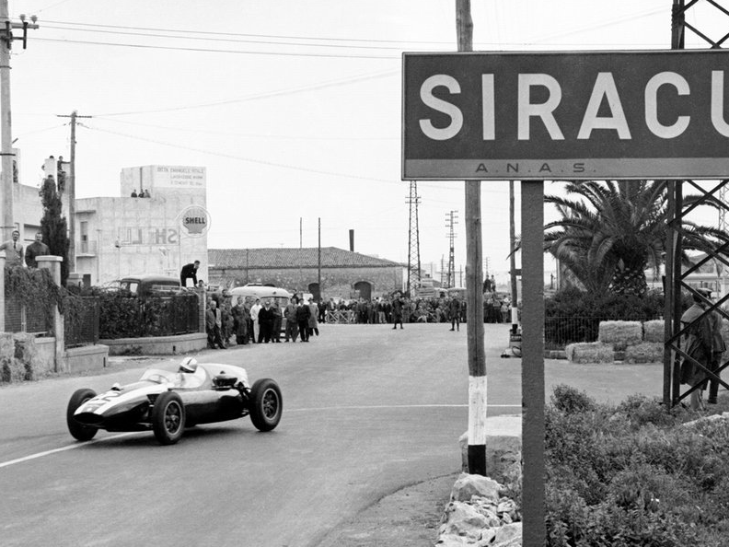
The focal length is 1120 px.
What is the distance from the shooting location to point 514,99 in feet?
16.5

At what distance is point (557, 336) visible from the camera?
107 feet

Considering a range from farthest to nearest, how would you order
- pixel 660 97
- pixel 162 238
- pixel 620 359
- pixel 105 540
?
pixel 162 238 → pixel 620 359 → pixel 105 540 → pixel 660 97

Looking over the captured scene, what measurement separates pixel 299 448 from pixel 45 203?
122 ft

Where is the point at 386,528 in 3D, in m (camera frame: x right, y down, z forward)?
(0.18, 2.16, 9.51)

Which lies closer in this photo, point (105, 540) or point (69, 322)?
point (105, 540)

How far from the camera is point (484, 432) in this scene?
11.2 m

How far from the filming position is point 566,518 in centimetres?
699

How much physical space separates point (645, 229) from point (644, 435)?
21.1 meters

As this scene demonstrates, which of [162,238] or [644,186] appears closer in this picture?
[644,186]

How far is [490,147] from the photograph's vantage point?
5054 millimetres

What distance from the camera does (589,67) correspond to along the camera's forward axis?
4.97m

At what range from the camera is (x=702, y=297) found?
16.0m

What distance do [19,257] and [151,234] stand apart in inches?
1715

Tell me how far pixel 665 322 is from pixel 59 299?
708 inches

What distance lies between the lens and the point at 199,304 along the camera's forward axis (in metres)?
39.0

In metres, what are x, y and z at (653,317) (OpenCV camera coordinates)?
(8.20, 1.24, 31.53)

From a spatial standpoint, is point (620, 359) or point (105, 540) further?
point (620, 359)

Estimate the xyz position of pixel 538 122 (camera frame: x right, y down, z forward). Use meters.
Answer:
(0.78, -0.68, 5.02)

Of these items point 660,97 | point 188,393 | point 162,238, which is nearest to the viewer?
point 660,97

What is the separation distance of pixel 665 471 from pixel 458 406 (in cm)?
1009

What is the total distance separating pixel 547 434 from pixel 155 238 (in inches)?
2600

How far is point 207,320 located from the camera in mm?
37796
